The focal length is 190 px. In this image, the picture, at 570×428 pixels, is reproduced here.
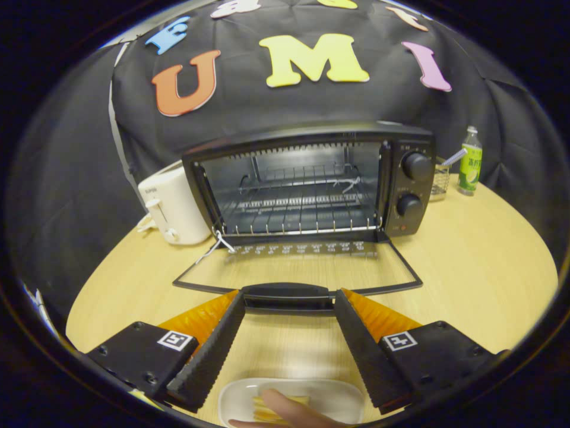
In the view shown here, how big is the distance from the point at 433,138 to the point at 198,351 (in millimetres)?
304

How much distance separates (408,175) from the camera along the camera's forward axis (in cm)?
19.3

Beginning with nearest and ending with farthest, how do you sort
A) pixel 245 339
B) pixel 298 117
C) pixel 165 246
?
pixel 245 339
pixel 165 246
pixel 298 117

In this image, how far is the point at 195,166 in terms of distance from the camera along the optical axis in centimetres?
23.2

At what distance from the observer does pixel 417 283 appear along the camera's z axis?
7.61 inches

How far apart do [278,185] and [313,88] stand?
40.7cm

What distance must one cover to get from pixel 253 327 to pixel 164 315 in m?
0.140

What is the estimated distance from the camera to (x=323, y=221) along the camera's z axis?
285 millimetres

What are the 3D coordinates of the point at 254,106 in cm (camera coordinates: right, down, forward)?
(-10.2, -39.9, 53.6)

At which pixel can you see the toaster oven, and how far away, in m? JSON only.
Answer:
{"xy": [312, 181], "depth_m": 0.409}

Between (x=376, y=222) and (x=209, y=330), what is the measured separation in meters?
0.247

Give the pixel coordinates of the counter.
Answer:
[478,268]

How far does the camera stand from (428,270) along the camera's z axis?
0.676 ft

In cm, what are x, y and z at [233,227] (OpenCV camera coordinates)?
(-8.4, 2.4, 30.8)

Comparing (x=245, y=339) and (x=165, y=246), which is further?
(x=165, y=246)

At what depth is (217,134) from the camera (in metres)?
0.583

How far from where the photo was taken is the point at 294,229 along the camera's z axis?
282 mm

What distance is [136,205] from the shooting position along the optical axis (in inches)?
28.34

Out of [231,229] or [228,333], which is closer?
[228,333]
